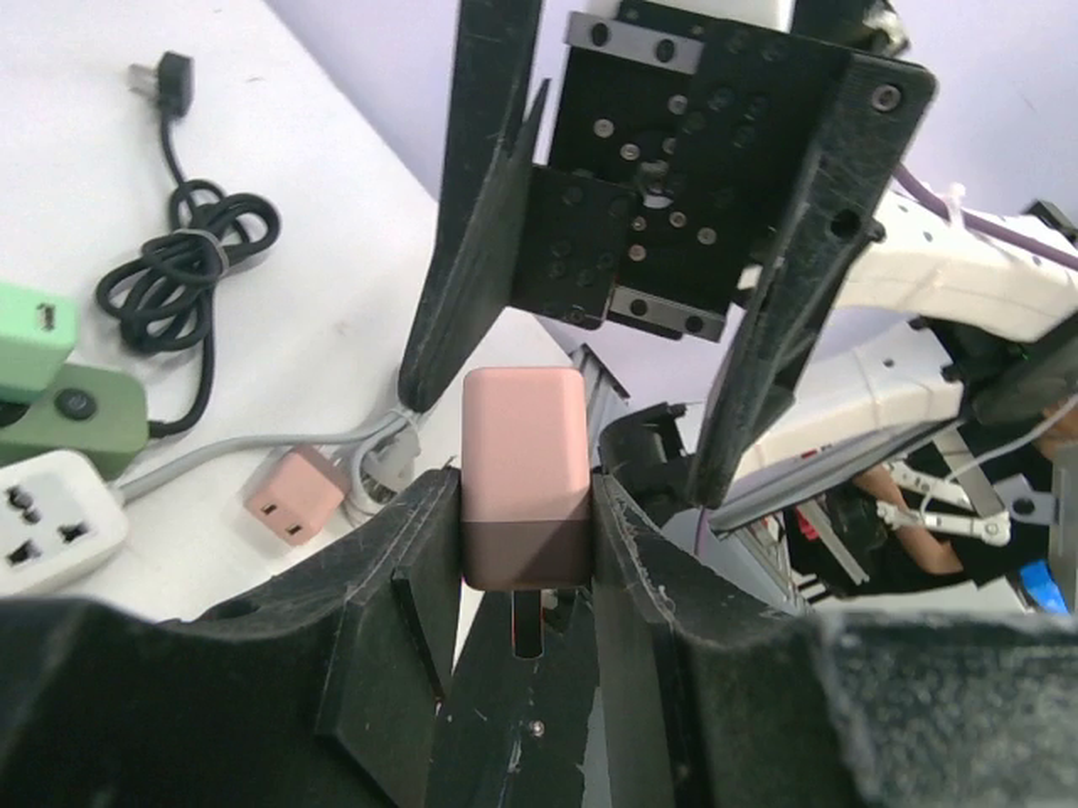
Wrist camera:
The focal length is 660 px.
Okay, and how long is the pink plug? I'd say 45 mm.
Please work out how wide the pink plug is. 26 mm or so.
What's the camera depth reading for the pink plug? The camera is 132 mm from the pink plug.
